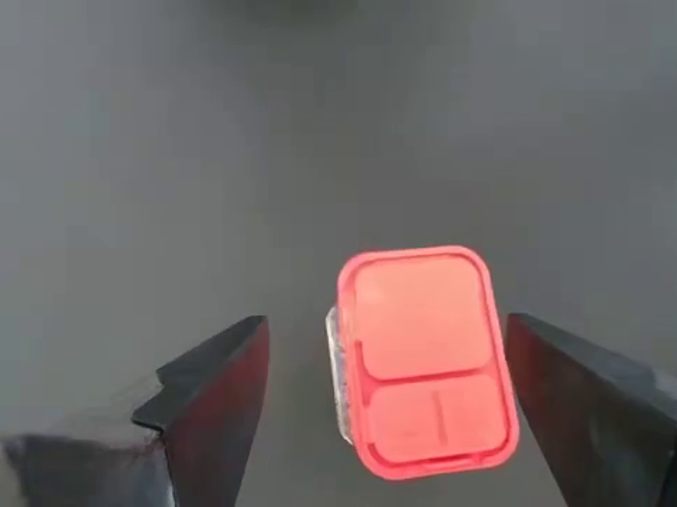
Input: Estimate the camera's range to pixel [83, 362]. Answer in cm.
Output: 20.5 cm
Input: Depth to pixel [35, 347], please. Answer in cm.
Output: 20.5 cm
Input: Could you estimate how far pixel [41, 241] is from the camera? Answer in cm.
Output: 21.9 cm
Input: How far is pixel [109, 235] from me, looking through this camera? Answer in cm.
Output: 22.2 cm
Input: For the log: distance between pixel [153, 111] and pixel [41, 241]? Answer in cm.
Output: 8.6 cm
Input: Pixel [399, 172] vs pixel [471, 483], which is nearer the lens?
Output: pixel [471, 483]
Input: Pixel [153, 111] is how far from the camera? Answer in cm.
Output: 24.3 cm
